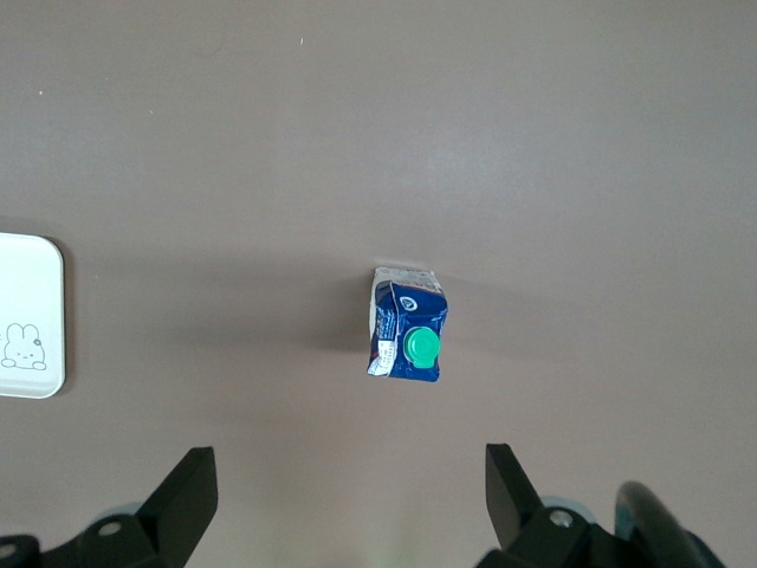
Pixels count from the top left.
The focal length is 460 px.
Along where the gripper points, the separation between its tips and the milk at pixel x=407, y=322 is nine inches.
